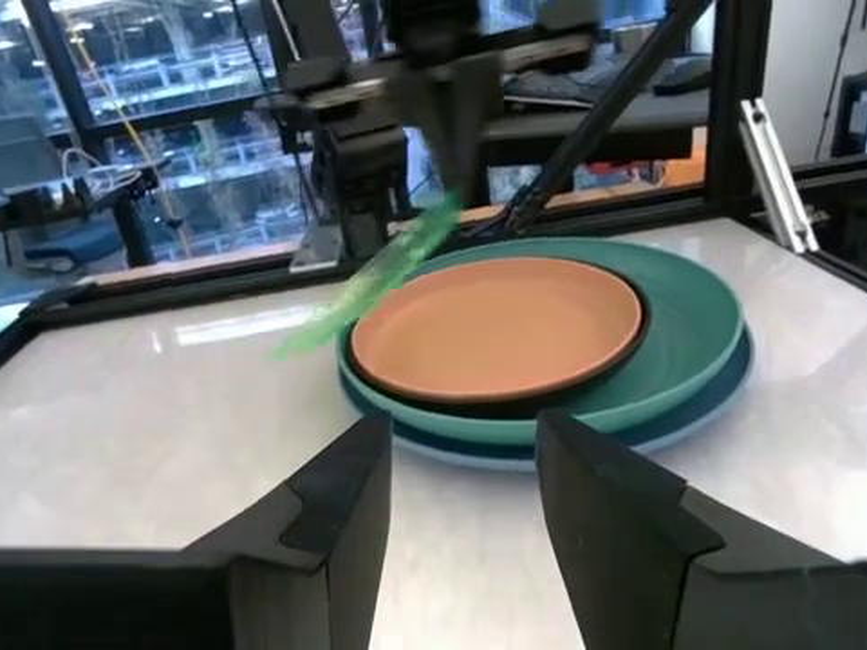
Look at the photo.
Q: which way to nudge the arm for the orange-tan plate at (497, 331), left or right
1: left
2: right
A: 2
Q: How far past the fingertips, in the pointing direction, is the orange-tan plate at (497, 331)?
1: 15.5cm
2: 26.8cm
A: 2
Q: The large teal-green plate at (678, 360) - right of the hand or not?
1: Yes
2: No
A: 1
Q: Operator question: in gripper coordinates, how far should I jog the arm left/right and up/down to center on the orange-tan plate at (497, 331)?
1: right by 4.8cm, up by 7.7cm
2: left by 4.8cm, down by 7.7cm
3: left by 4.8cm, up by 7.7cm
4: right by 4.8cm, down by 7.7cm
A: 4
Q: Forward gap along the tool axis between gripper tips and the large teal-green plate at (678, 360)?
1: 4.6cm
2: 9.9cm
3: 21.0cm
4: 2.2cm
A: 3
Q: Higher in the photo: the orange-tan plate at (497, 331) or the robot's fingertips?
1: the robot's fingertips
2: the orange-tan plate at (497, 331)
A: 2
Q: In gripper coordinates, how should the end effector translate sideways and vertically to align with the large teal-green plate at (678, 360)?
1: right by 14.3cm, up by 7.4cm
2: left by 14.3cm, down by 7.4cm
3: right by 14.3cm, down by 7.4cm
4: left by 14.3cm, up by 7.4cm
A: 3
